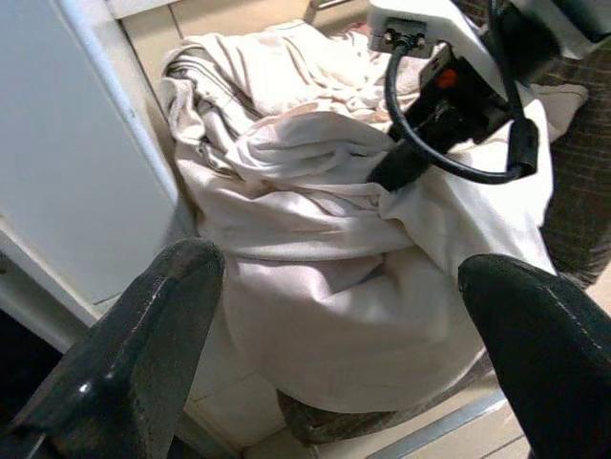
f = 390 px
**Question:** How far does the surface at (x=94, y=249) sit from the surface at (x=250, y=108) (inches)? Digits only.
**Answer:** 8.2

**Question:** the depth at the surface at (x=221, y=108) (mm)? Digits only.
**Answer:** 383

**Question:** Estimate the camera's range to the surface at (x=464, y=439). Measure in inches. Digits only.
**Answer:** 28.3

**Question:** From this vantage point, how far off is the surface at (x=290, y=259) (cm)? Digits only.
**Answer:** 30.4

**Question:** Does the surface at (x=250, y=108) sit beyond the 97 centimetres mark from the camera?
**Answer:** no

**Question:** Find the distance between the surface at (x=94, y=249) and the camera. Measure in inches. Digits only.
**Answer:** 14.8

